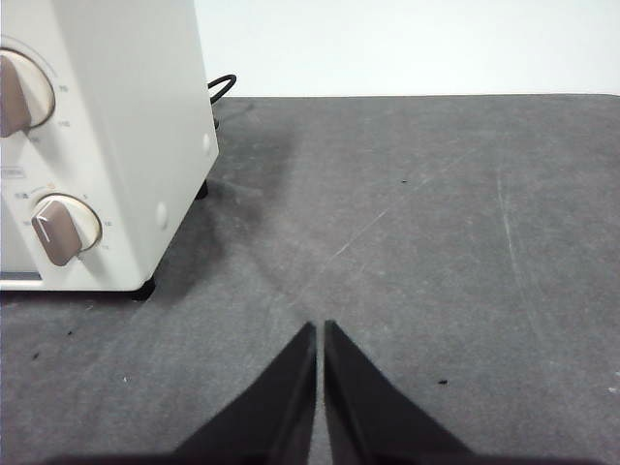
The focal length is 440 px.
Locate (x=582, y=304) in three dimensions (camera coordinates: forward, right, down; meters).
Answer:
(0.294, 0.177, 0.049)

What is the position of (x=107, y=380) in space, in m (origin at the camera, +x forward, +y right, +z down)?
(0.250, -0.120, 0.085)

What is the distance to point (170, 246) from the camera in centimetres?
35.7

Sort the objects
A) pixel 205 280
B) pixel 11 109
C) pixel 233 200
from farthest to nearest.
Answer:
pixel 233 200 > pixel 205 280 > pixel 11 109

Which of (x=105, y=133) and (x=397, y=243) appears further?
(x=397, y=243)

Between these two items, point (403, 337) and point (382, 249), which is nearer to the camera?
point (403, 337)

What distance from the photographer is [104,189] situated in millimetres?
233

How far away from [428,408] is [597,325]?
0.430ft

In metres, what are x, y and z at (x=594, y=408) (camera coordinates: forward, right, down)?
(0.230, 0.145, 0.093)

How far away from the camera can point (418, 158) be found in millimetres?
488

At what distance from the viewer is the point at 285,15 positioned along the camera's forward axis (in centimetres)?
61.9

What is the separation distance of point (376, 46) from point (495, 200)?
1.109ft

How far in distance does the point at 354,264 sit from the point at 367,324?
0.201ft

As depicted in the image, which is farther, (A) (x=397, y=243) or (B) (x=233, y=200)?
(B) (x=233, y=200)

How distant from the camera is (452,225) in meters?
0.376

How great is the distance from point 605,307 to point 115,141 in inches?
12.57

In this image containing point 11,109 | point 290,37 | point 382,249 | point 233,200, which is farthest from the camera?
point 290,37

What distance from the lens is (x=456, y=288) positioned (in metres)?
0.310

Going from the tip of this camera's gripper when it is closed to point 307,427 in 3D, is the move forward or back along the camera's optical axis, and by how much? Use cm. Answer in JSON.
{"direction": "back", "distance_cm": 2.3}

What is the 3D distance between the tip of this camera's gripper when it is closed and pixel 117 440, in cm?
15.9

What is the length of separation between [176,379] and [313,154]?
1.041 ft

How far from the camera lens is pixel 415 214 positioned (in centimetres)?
39.1

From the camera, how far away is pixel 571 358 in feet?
0.843

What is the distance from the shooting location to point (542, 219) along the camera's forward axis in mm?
380

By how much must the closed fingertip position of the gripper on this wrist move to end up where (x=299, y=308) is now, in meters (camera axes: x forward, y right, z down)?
(0.173, -0.013, 0.023)

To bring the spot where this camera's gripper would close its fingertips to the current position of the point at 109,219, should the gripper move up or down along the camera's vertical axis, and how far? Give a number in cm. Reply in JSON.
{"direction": "up", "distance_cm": 3.6}

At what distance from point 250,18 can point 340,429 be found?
642mm
